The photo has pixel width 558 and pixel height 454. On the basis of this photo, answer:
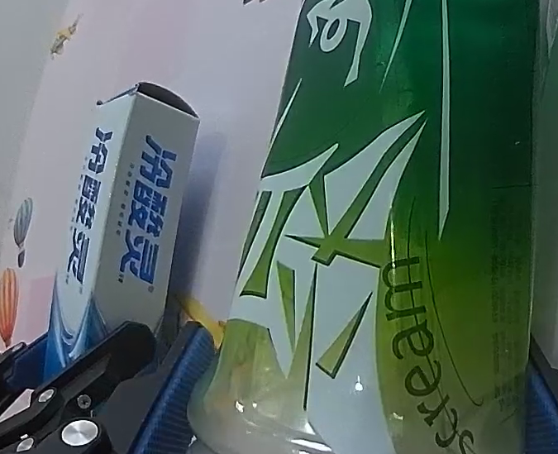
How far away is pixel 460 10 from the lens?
9.0 cm

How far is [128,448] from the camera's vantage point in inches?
3.10

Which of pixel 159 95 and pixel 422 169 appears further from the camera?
pixel 159 95

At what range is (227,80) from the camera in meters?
0.232

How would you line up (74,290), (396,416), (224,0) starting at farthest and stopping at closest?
(224,0)
(74,290)
(396,416)

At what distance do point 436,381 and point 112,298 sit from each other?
0.136 metres

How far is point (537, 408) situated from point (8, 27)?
63.5 cm

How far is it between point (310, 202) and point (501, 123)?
4.0 cm

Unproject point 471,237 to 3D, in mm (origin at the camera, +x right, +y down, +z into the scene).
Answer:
(34, 2, 87)

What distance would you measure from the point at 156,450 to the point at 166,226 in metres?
0.121

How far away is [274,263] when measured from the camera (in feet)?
0.318

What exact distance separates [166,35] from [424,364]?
270 mm

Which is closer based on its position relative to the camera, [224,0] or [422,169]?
[422,169]

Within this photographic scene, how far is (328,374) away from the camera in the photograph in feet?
0.279

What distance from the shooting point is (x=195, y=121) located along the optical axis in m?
0.202

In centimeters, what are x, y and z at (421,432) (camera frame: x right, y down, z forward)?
(2.3, 3.6, 8.0)

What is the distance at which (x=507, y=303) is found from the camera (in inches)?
3.45

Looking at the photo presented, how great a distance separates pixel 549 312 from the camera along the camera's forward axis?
0.112 metres

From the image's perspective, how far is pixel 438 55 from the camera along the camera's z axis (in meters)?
0.090

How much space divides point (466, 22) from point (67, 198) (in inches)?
12.27

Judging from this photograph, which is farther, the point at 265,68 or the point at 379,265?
the point at 265,68

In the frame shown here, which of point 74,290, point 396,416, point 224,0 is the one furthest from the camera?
point 224,0

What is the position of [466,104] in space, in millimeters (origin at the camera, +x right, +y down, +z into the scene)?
(35, -23, 89)
